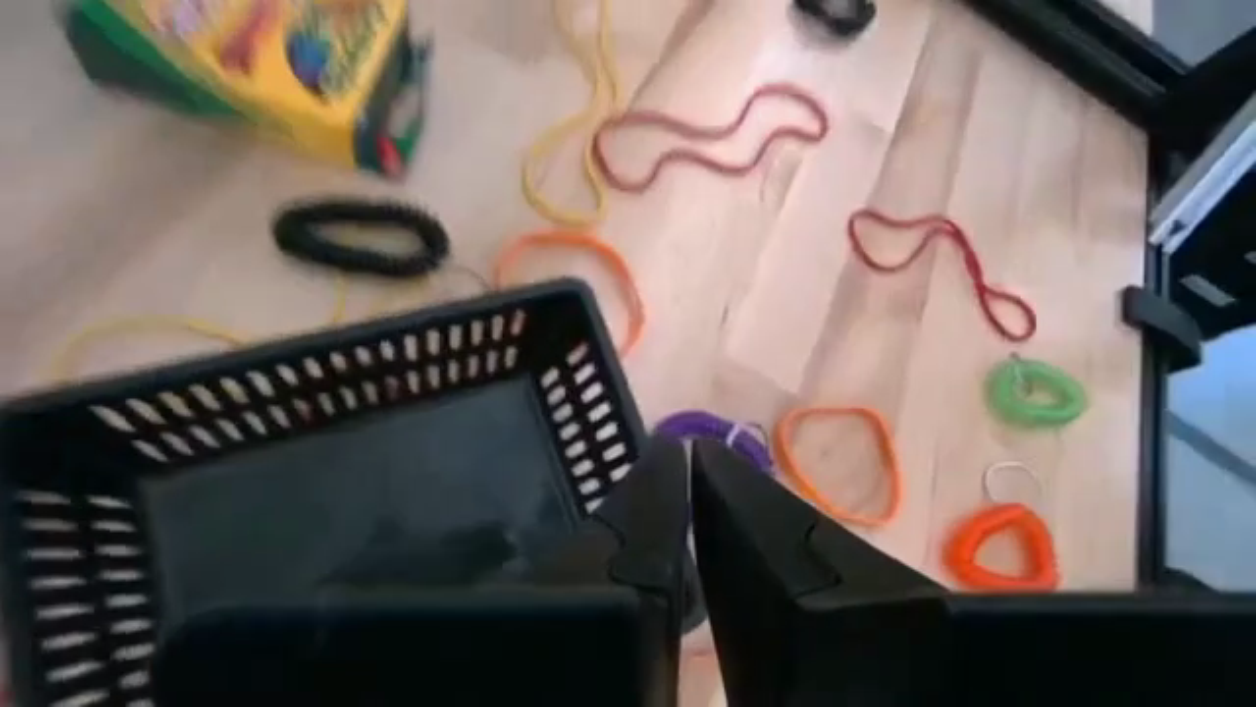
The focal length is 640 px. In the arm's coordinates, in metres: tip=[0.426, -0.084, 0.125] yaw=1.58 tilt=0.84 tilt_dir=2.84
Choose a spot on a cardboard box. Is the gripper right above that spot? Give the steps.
Cardboard box: at (258, 57)
Spot straight below the gripper: (540, 568)
Offset right in the image ≈ -0.120 m
Offset up in the image ≈ 0.164 m
Image right, in the arm's axes = (cos(yaw), sin(yaw)) = (cos(1.58), sin(1.58)) = (-0.009, 1.000)
Image up, in the arm's axes = (-sin(yaw), cos(yaw)) = (-1.000, -0.009)
Move = offset right × image right + offset up × image up = -0.120 × (-0.009, 1.000) + 0.164 × (-1.000, -0.009) = (-0.163, -0.121) m
Goal = tip + move = (0.426, -0.084) + (-0.163, -0.121) = (0.263, -0.205) m
Distance to move = √((-0.163)² + (-0.121)²) = 0.203 m
Lined up (within 0.02 m)? 0.203 ≥ 0.02, so no
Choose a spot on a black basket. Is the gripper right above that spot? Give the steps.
Black basket: at (336, 489)
Spot straight below the gripper: (540, 568)
Offset right in the image ≈ -0.071 m
Offset up in the image ≈ 0.022 m
Image right, in the arm's axes = (cos(yaw), sin(yaw)) = (cos(1.58), sin(1.58)) = (-0.009, 1.000)
Image up, in the arm's axes = (-sin(yaw), cos(yaw)) = (-1.000, -0.009)
Move = offset right × image right + offset up × image up = -0.071 × (-0.009, 1.000) + 0.022 × (-1.000, -0.009) = (-0.021, -0.071) m
Goal = tip + move = (0.426, -0.084) + (-0.021, -0.071) = (0.405, -0.155) m
Distance to move = √((-0.021)² + (-0.071)²) = 0.074 m
Lined up (within 0.02 m)? 0.074 ≥ 0.02, so no
